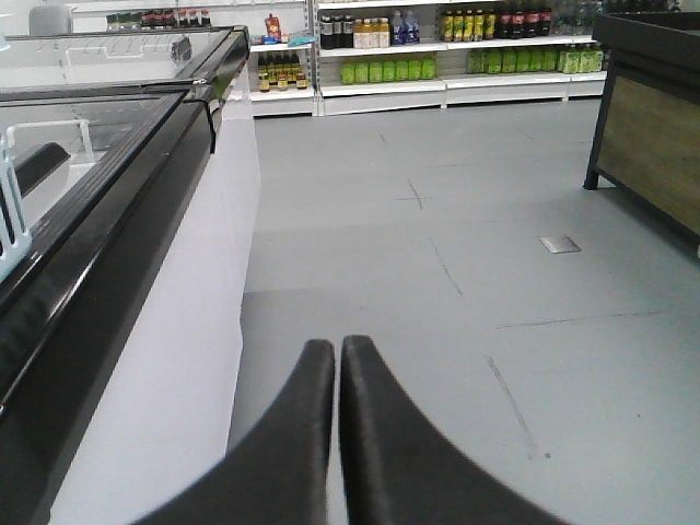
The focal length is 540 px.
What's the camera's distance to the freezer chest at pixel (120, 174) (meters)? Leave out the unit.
0.552
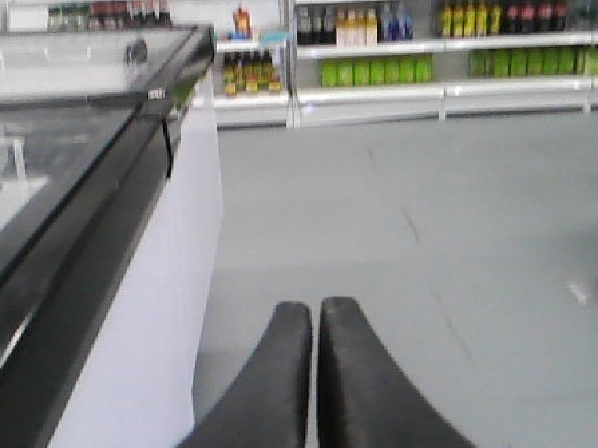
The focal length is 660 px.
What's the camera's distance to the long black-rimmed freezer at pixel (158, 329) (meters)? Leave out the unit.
0.844
